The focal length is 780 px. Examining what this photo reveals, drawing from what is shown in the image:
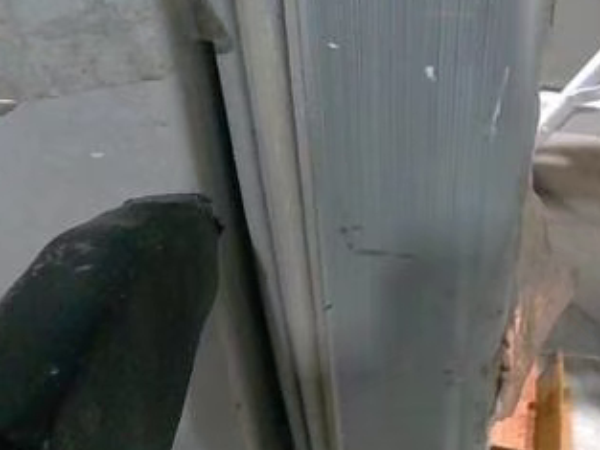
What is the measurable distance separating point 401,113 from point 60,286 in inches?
1.88

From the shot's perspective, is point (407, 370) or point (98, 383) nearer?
point (98, 383)

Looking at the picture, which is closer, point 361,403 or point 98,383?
point 98,383

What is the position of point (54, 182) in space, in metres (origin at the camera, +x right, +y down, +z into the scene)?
(-0.035, -0.006, 0.119)

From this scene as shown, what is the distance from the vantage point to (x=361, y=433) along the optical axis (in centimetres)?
15.3

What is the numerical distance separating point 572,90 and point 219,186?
0.666m

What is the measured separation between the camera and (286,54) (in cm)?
9.8

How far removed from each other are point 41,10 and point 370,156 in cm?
4.5

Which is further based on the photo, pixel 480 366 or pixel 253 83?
pixel 480 366

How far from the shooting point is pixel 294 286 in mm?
125

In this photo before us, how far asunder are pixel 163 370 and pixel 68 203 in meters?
0.038

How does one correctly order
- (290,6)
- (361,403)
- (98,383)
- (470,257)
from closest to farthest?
(98,383) < (290,6) < (470,257) < (361,403)

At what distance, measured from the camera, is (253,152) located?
0.110 metres

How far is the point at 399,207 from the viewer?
0.113 metres

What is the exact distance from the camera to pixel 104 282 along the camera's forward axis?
0.078 metres

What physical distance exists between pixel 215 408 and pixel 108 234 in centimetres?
7.0

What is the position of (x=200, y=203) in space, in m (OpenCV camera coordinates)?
(-0.014, -0.003, 0.118)

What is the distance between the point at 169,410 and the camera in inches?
3.83

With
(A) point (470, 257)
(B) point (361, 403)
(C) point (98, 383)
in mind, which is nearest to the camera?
(C) point (98, 383)

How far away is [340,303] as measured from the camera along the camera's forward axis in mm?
127

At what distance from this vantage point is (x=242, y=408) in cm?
15.0

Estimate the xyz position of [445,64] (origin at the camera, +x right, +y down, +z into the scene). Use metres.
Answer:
(0.018, -0.020, 0.096)

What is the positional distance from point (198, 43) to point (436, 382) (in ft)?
0.241
